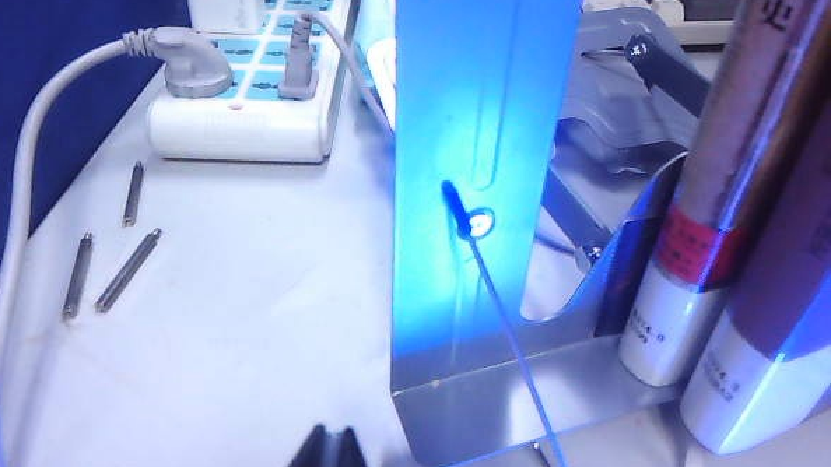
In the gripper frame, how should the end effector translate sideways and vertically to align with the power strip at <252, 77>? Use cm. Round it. Left: 8 centimeters / down: 5 centimeters
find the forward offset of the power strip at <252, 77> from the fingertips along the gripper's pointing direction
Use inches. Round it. Around 12 inches
